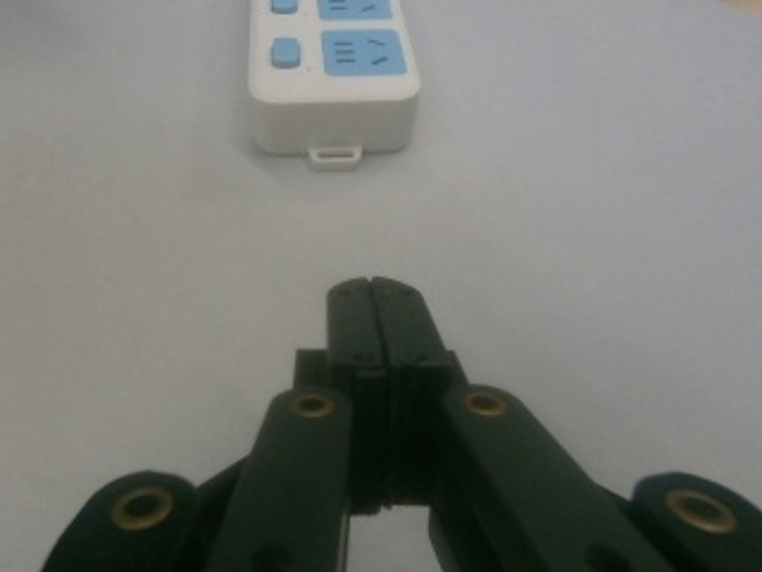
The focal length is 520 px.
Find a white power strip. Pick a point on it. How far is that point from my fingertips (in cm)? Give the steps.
Where the fingertips would meet: at (363, 315), depth ≈ 11.2 cm
White power strip: at (336, 84), depth ≈ 21.0 cm
Ahead = object depth - fingertip depth = 21.0 - 11.2 = 9.8 cm
Right of the fingertips ≈ -0.3 cm
Down from the fingertips ≈ -8.8 cm
Straight-line distance = sqrt(ahead^2 + right^2 + down^2) = sqrt(9.8^2 + (-0.3)^2 + (-8.8)^2) = 13.2 cm
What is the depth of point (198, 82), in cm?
25.6
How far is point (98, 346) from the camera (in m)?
0.176
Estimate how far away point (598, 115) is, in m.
0.249
